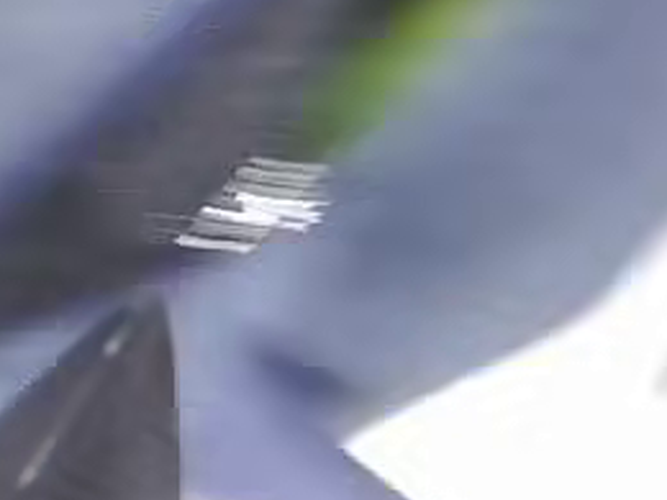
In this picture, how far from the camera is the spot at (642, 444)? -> Depth: 31.9 centimetres.
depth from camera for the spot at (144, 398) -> About 11.0 centimetres from the camera.
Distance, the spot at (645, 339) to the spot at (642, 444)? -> Around 2.6 centimetres.
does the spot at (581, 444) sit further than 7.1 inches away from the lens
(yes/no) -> yes
